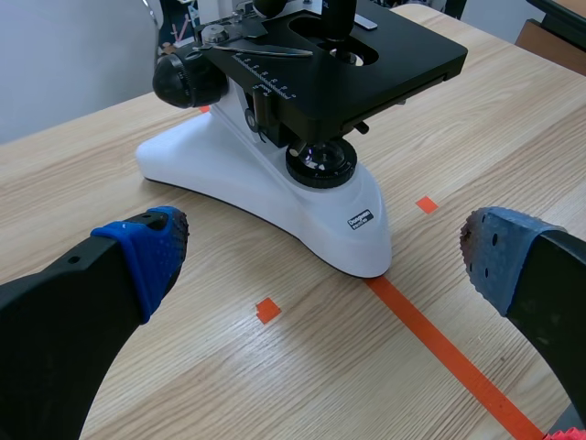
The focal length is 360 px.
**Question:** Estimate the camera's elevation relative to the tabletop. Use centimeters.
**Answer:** around 30.4 cm

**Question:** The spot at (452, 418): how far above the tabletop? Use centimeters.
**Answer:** around 0.0 cm

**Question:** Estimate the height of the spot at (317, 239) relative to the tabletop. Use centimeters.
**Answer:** around 4.1 cm

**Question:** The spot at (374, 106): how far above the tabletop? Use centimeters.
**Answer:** around 17.9 cm

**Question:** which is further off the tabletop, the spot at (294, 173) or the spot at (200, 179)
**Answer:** the spot at (294, 173)

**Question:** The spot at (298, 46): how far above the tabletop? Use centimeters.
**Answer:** around 18.7 cm

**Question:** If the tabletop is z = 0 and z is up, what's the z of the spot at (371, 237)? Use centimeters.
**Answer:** around 5.0 cm

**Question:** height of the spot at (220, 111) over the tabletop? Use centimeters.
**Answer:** around 8.6 cm

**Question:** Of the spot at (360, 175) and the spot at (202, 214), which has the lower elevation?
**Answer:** the spot at (202, 214)

